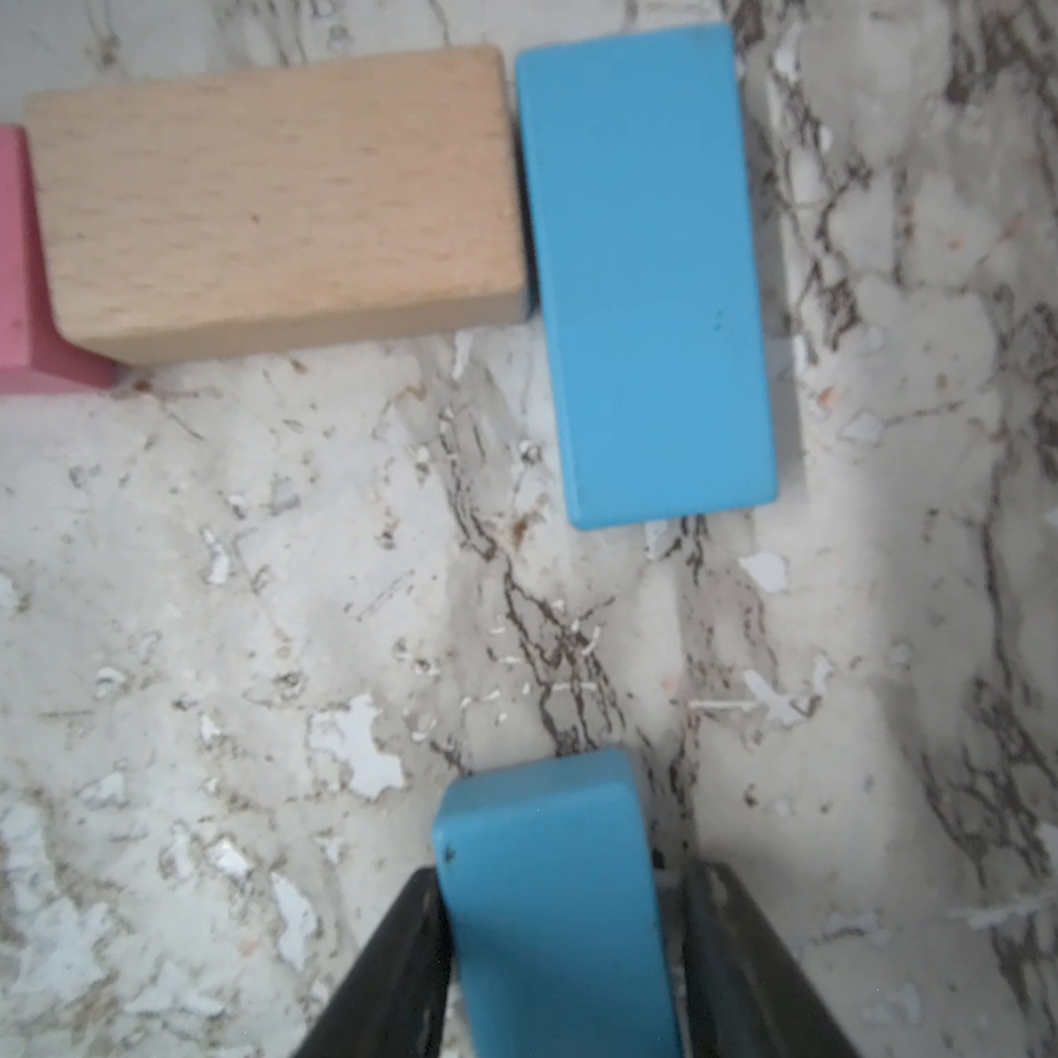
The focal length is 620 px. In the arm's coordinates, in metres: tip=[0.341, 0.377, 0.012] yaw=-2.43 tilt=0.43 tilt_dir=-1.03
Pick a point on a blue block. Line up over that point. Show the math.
Blue block: at (543, 860)
Going straight down, the gripper lands at: (561, 908)
Offset right in the picture ≈ -0.003 m
Offset up in the picture ≈ 0.012 m
Picture right, in the arm's axes = (cos(yaw), sin(yaw)) = (cos(-2.43), sin(-2.43)) = (-0.757, -0.653)
Picture up, in the arm's axes = (-sin(yaw), cos(yaw)) = (0.653, -0.757)
Move = offset right × picture right + offset up × picture up = -0.003 × (-0.757, -0.653) + 0.012 × (0.653, -0.757) = (0.010, -0.007) m
New position = tip + move = (0.341, 0.377) + (0.010, -0.007) = (0.351, 0.370) m
Distance to move = √(0.010² + (-0.007)²) = 0.012 m
Lined up to begin with (within 0.02 m)? 0.012 < 0.02, so yes
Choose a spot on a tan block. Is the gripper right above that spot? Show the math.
Tan block: at (271, 210)
Going straight down, the gripper lands at: (561, 908)
Offset right in the picture ≈ -0.038 m
Offset up in the picture ≈ 0.091 m
Picture right, in the arm's axes = (cos(yaw), sin(yaw)) = (cos(-2.43), sin(-2.43)) = (-0.757, -0.653)
Picture up, in the arm's axes = (-sin(yaw), cos(yaw)) = (0.653, -0.757)
Move = offset right × picture right + offset up × picture up = -0.038 × (-0.757, -0.653) + 0.091 × (0.653, -0.757) = (0.088, -0.044) m
New position = tip + move = (0.341, 0.377) + (0.088, -0.044) = (0.429, 0.333) m
Distance to move = √(0.088² + (-0.044)²) = 0.098 m
Lined up (within 0.02 m)? 0.098 ≥ 0.02, so no
